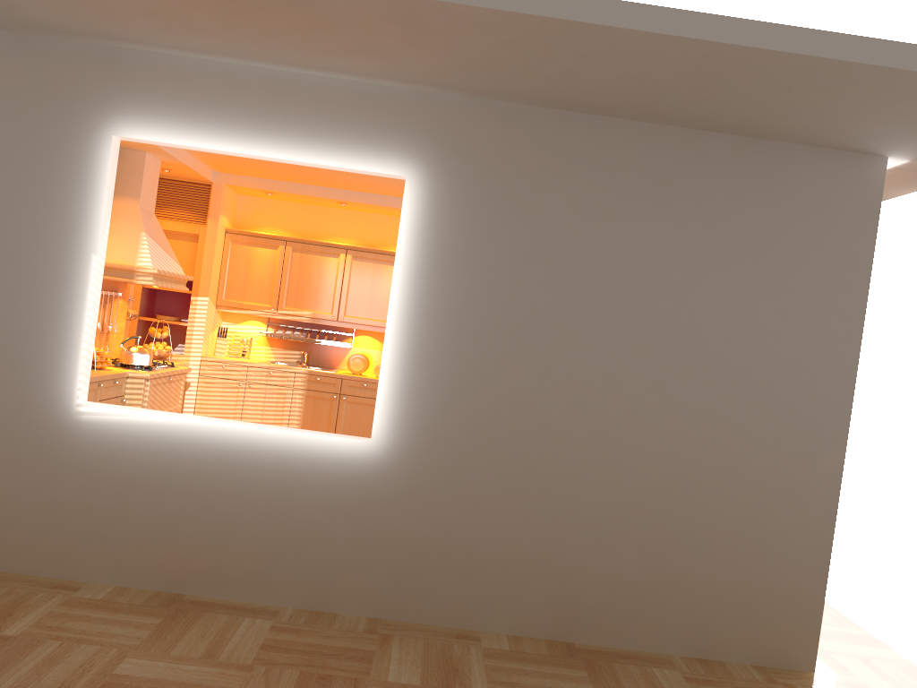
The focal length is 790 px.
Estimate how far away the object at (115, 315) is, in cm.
669.5
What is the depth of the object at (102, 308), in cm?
639.3
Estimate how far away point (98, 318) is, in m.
6.321
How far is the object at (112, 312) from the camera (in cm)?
658.9
